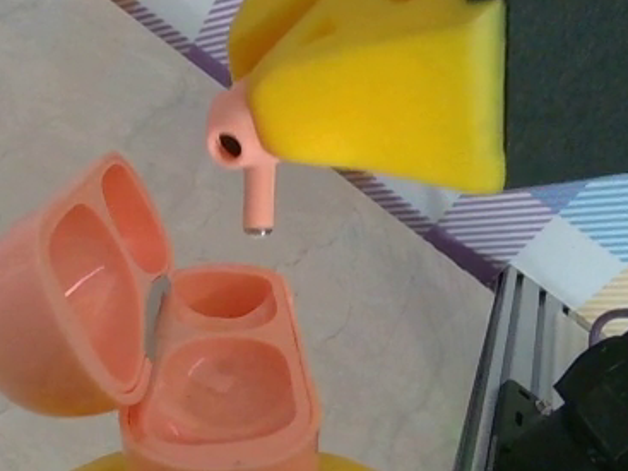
What distance separates the coral-pink charging case at [213, 465] from point [76, 129]? Answer in m. Tell me briefly.
~0.496m
What distance separates point [180, 410] from the coral-pink earbud at [247, 165]? Answer in m. Tell me briefly.
~0.050m
What distance separates point [98, 278] from point [599, 389]? Answer in m. Tell me briefly.
~0.408m
What distance separates point [7, 204] from point [130, 355]? Answer in m. Tell me briefly.
~0.386m
quick q: the coral-pink earbud at [247, 165] farther from cam than the coral-pink charging case at [213, 465]?
Yes
How much distance separates the camera from point [209, 178]? Answer in m. Tell me briefly.
0.568m, roughly.
Find the depth of point [98, 278]. Answer in m. Tell me briefly.
0.076m or so.
